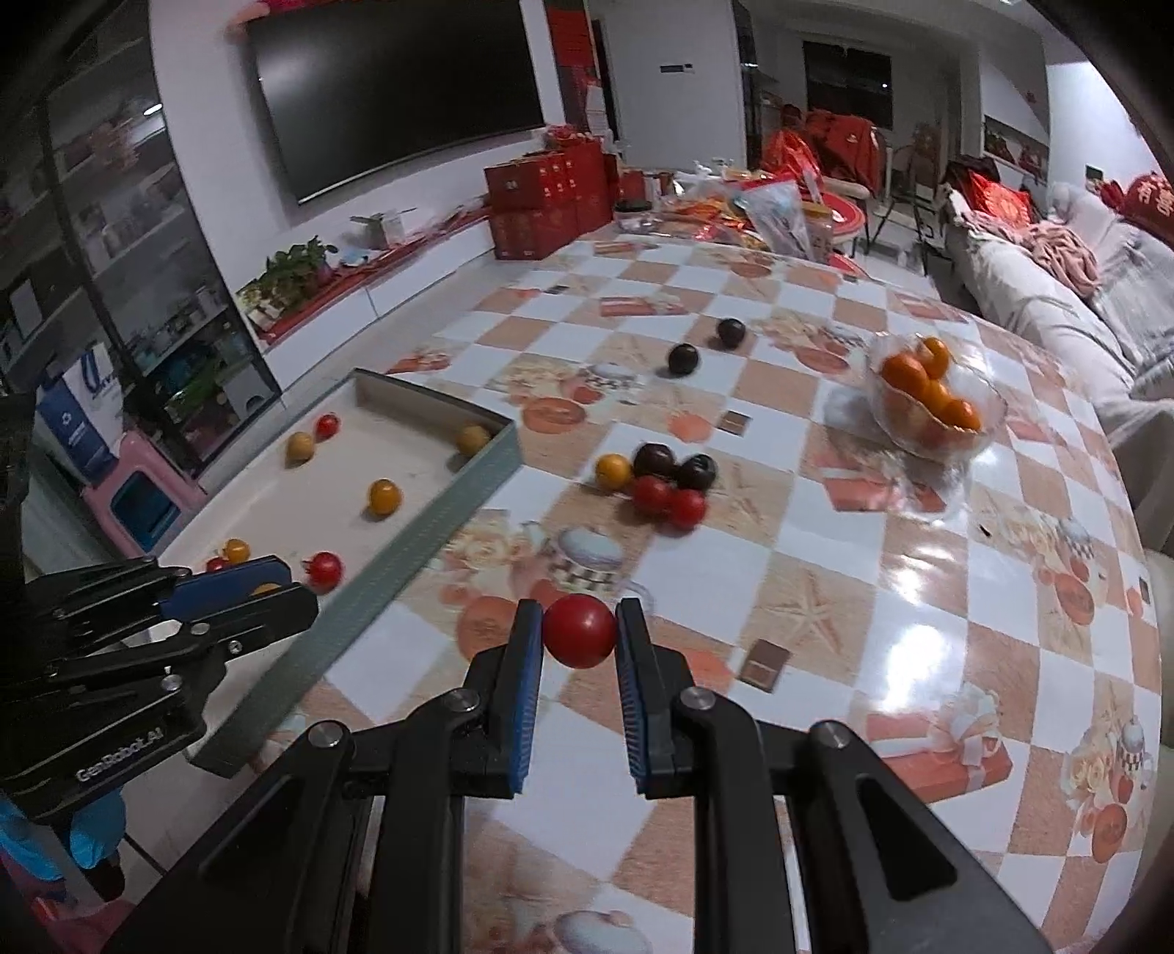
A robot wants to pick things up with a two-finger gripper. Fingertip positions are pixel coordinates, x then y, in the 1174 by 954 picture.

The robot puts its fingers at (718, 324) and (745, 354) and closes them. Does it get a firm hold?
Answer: Yes

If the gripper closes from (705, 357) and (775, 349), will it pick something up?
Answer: No

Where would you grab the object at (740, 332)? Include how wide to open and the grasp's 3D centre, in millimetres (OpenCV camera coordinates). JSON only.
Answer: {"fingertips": [[695, 340], [765, 335]], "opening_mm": 69, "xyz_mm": [141, -150, 374]}

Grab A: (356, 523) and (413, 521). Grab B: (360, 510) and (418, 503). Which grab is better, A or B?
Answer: B

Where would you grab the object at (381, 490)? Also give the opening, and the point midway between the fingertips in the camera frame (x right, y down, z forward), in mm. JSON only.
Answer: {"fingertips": [[367, 513], [412, 495]], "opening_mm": 35, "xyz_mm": [-125, 2, 285]}

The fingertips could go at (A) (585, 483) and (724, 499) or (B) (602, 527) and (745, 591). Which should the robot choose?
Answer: A

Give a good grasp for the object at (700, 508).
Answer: [[627, 451], [710, 541]]

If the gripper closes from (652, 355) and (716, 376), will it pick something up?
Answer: Yes

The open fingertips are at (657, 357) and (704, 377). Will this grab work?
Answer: Yes

